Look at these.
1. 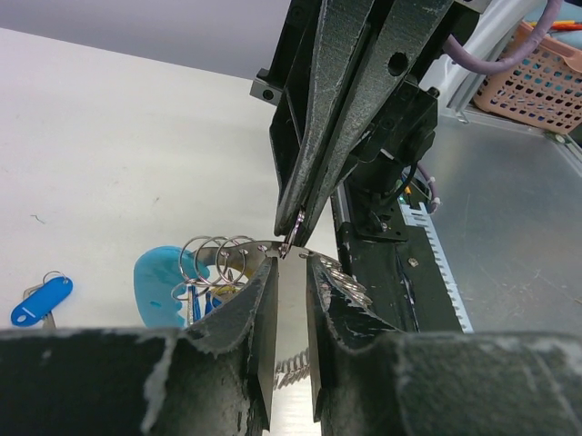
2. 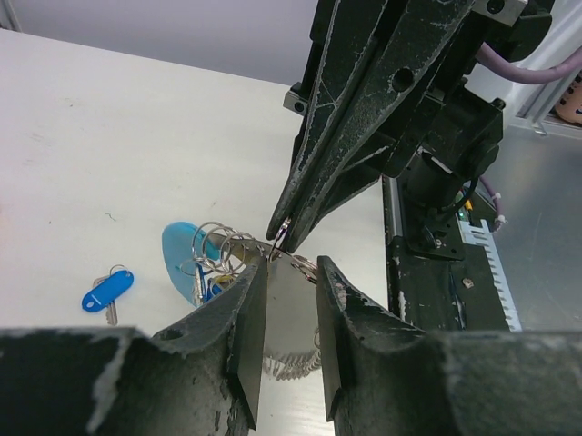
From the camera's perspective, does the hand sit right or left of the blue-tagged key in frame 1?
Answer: right
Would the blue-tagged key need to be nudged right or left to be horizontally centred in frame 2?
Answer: right
